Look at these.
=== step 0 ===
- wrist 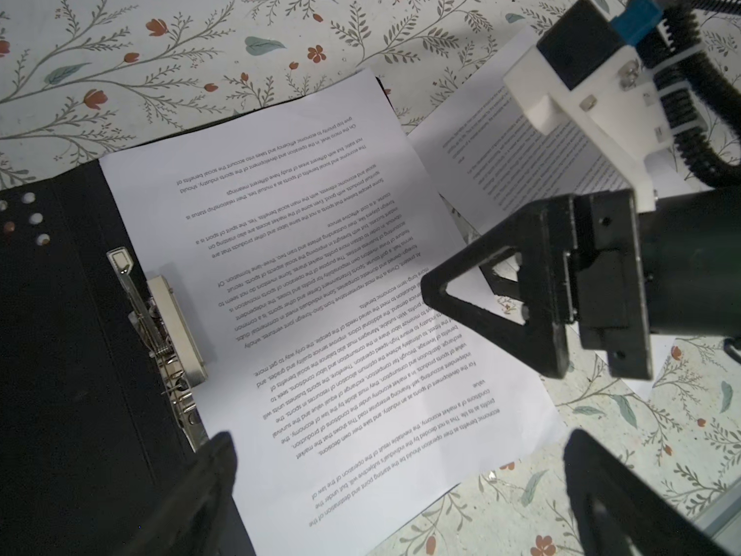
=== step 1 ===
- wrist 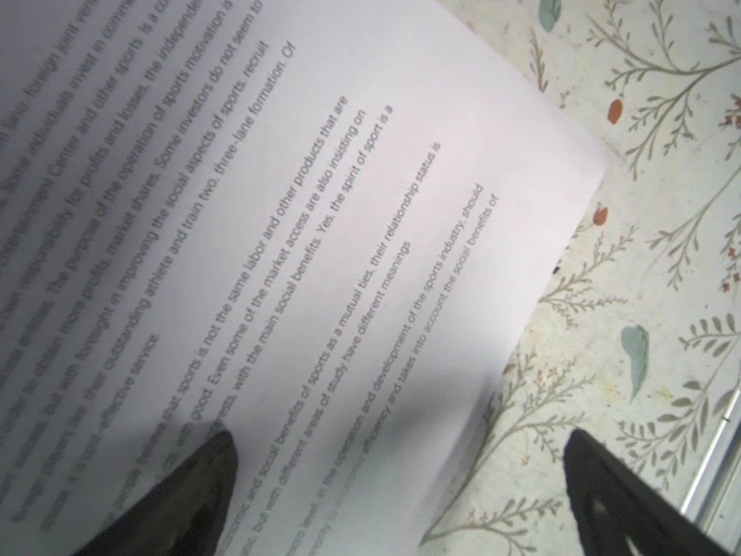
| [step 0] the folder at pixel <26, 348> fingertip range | 10.1 inches |
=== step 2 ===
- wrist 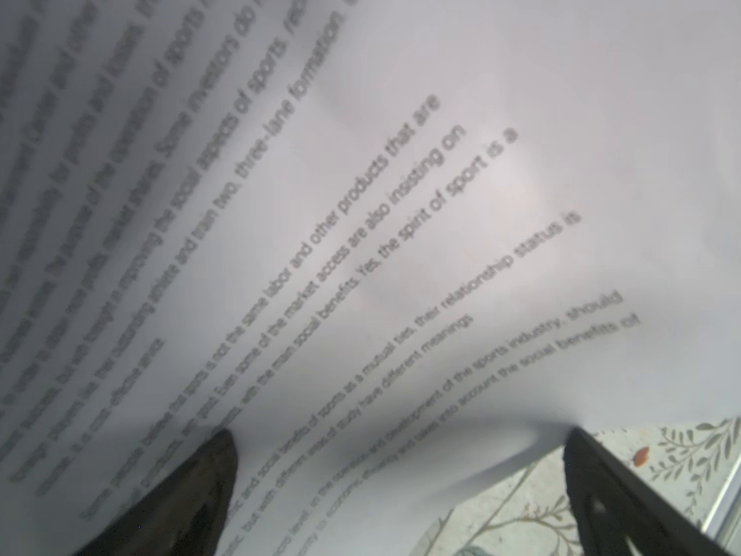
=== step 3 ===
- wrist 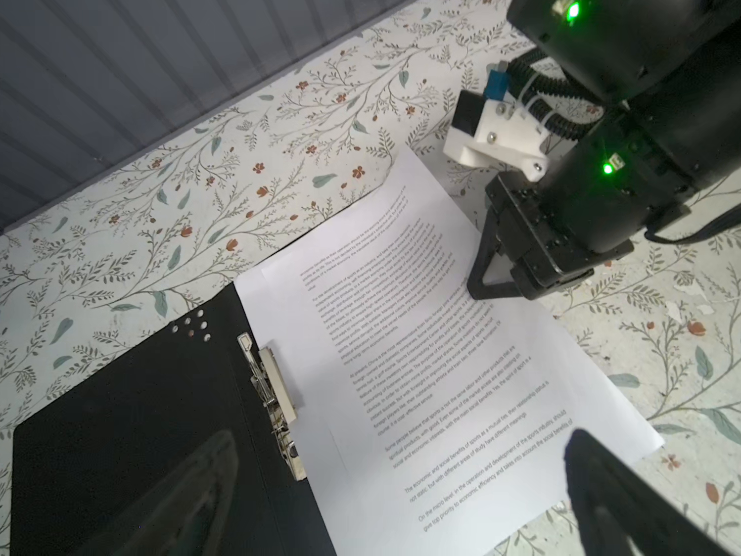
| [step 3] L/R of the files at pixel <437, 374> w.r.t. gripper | Right |
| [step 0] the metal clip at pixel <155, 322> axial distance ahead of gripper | 4.6 inches |
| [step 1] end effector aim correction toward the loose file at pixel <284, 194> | Left 1.3 inches / up 2.4 inches |
